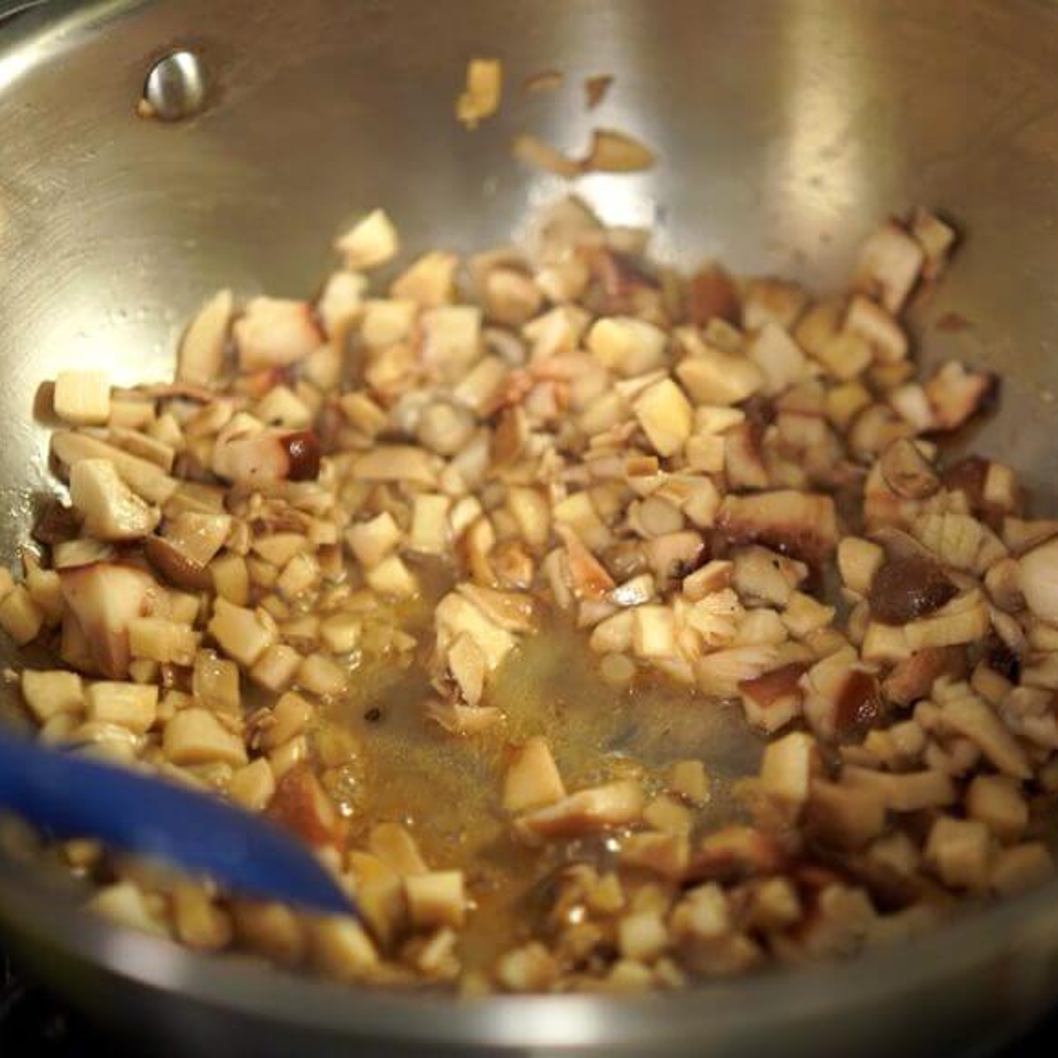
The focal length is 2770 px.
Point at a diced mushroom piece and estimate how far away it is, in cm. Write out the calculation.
Location: (585, 814)
Edge pixels: (517, 832), (643, 798)
Size in pixels = sqrt((643 - 517)**2 + (832 - 798)**2) = 131 px
Actual size ~ 2.2 cm
Depth = focal length * actual size / size in pixels = 2770 * 2.2 / 131 = 46.5 cm
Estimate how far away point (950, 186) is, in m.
0.511
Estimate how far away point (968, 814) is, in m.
0.460
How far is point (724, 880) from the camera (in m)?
0.450
